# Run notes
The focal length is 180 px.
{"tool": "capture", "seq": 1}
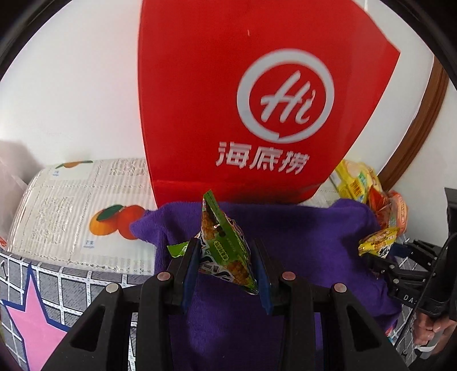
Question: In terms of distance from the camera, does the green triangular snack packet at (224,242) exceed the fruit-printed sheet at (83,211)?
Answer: no

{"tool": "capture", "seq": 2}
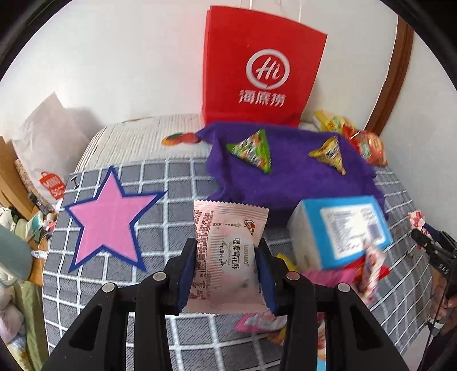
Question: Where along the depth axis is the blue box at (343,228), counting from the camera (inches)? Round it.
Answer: 7

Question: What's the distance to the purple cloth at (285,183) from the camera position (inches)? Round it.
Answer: 11

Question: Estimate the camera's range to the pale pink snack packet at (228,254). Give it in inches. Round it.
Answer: 4

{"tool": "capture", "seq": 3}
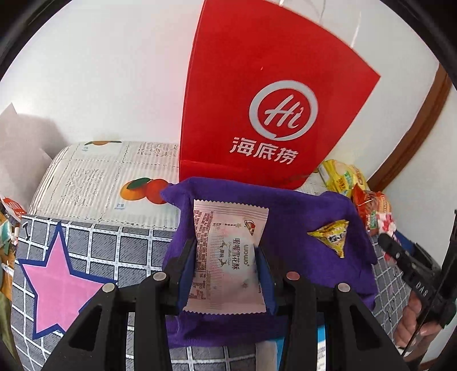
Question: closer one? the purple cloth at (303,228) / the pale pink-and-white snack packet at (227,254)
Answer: pale pink-and-white snack packet

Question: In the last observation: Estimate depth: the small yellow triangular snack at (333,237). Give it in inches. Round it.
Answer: 9

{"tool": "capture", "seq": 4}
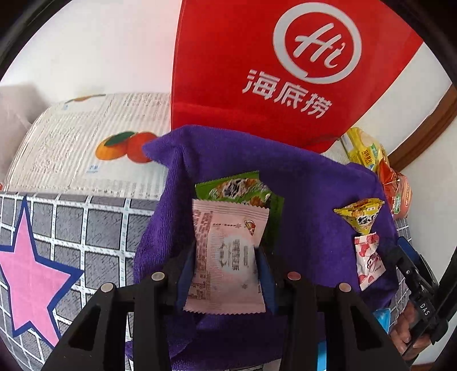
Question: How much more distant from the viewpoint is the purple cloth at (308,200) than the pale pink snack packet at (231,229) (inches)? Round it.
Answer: 3

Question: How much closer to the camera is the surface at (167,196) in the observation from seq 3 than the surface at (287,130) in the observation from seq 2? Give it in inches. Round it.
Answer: 5

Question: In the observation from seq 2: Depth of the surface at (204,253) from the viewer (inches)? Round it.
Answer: 4

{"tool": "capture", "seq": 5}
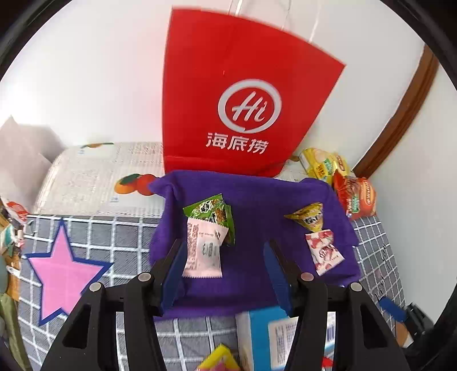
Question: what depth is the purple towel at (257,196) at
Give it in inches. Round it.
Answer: 12

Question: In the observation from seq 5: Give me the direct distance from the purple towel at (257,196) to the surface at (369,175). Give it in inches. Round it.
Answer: 23

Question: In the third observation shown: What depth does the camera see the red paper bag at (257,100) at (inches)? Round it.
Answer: 6

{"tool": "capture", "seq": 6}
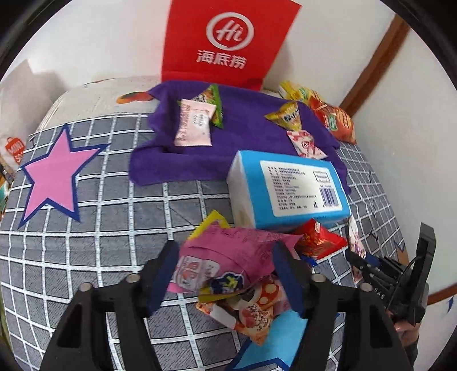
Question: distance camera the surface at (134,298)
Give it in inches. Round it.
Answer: 2

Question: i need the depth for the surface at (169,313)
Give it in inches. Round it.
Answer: 5

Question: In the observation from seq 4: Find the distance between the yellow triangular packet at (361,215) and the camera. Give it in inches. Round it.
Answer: 7

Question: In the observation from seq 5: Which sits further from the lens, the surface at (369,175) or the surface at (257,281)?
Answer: surface at (369,175)

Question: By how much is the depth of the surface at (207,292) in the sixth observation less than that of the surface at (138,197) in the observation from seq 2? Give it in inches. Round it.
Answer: 4

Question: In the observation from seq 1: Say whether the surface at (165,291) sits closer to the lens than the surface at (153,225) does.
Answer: yes

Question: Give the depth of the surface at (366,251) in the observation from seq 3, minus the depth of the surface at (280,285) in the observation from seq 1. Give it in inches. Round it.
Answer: 7

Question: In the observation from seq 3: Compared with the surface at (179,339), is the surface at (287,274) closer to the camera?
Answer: yes

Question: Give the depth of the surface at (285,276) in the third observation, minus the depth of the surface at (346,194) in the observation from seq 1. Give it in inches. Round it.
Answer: -8

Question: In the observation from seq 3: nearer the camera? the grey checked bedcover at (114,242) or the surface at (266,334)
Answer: surface at (266,334)

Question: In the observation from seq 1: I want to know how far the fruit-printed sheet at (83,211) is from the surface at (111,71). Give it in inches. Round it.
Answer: 8

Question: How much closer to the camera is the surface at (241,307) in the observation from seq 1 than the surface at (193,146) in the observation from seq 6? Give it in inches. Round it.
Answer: 4

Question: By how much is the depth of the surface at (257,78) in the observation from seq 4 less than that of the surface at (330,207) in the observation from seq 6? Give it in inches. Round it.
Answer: 2

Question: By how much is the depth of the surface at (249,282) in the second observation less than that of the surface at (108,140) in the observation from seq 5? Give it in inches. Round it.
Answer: 8

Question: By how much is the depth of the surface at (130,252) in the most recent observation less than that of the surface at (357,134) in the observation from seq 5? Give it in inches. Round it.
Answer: 11

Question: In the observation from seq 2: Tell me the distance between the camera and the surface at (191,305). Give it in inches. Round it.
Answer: 4

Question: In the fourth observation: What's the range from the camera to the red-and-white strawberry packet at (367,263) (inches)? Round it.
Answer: 7

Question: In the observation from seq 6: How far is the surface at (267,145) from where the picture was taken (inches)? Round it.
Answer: 11

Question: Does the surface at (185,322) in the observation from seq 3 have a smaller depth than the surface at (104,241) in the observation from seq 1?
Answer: yes

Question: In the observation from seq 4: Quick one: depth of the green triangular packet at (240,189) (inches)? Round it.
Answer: 6

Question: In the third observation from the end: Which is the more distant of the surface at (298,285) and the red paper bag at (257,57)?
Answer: red paper bag at (257,57)

